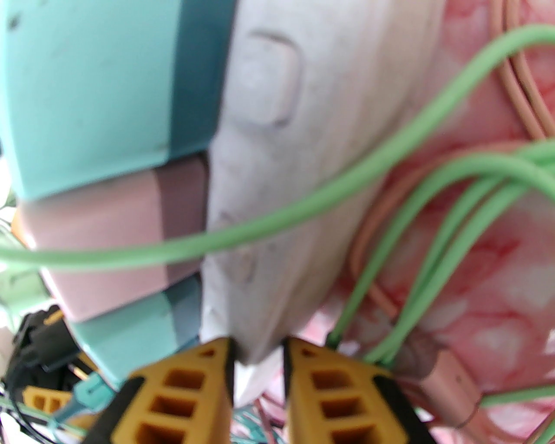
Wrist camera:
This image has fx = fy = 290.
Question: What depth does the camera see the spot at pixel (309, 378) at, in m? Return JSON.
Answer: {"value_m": 0.063}

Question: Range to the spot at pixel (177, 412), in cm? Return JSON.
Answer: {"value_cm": 5.8}

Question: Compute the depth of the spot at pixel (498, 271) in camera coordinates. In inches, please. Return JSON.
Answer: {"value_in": 1.8}

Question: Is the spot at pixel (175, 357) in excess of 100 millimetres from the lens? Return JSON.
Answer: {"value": false}

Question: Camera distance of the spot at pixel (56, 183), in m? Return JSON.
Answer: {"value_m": 0.044}

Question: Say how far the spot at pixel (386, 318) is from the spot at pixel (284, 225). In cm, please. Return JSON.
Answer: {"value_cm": 5.2}

